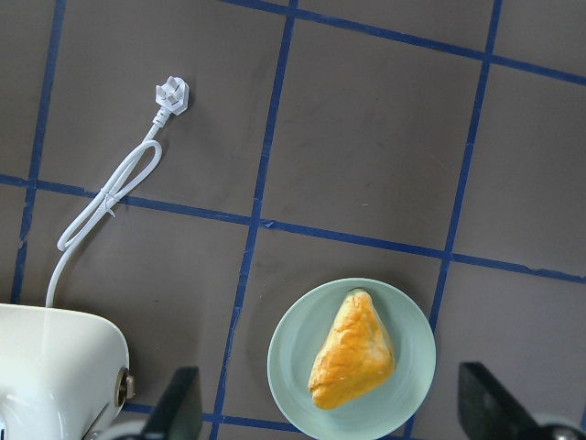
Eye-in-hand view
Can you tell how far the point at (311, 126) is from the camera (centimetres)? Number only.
48.7
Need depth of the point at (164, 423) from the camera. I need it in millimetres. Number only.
111
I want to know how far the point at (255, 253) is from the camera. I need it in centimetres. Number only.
49.3
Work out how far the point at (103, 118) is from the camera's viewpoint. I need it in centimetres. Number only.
46.5
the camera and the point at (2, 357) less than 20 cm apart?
no
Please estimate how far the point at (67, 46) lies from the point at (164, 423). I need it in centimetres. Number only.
46.9
